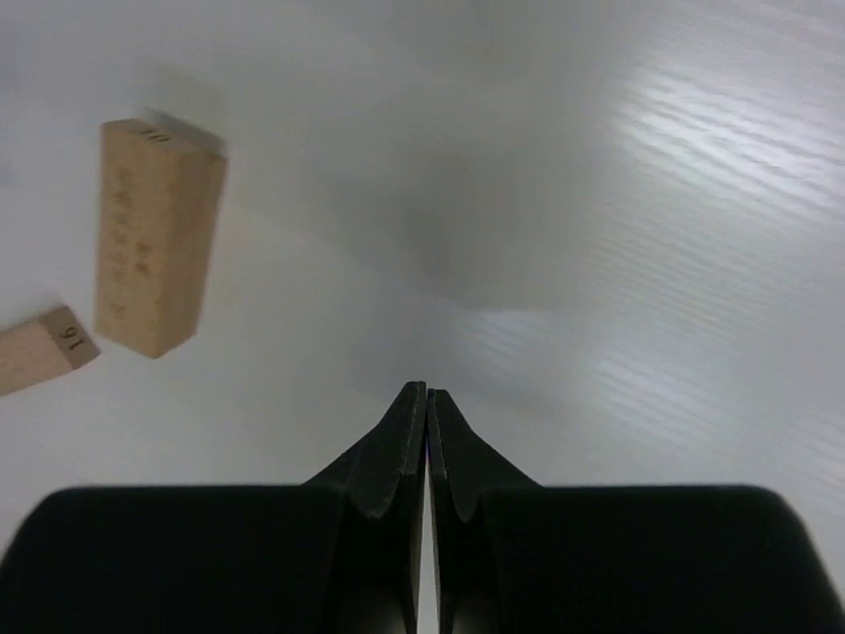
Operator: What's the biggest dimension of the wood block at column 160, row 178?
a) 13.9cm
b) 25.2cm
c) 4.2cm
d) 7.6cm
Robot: d
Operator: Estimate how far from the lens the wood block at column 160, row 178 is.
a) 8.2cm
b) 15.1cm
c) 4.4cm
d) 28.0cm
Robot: b
